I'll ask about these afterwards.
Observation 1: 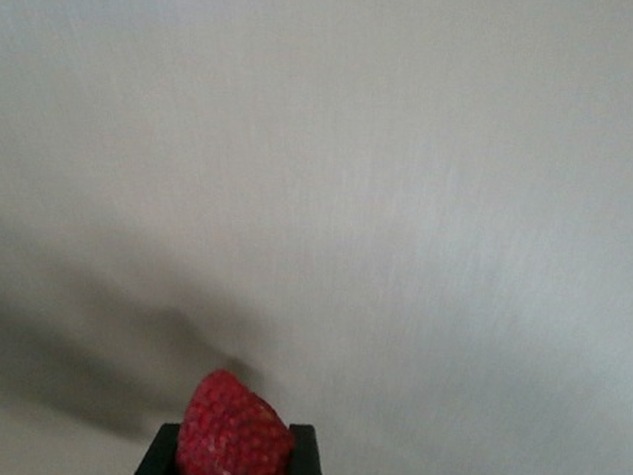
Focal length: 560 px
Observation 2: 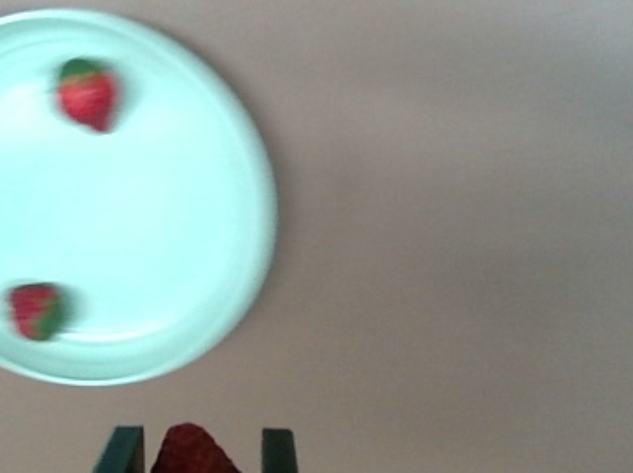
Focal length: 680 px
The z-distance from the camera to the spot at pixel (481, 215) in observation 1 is 17.1 cm.
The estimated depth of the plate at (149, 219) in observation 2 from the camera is 35.5 cm.
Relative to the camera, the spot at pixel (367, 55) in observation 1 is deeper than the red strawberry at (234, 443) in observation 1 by 2.6 cm.
